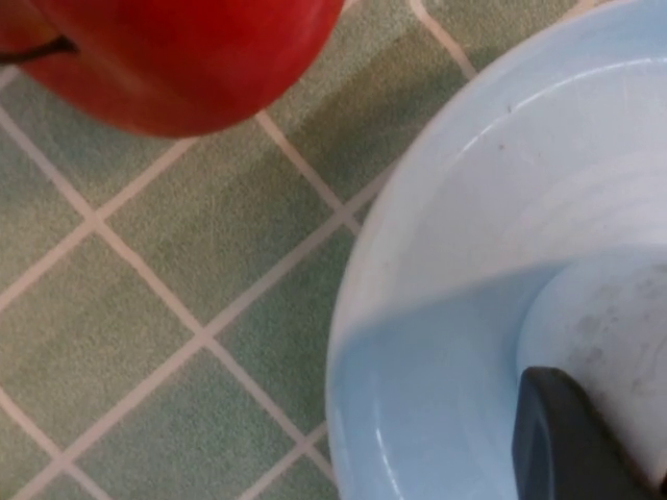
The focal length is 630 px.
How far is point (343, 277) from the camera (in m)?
0.15
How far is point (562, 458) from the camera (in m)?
0.08
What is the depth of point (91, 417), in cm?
16.3
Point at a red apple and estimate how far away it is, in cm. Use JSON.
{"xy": [167, 58], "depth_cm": 10.7}
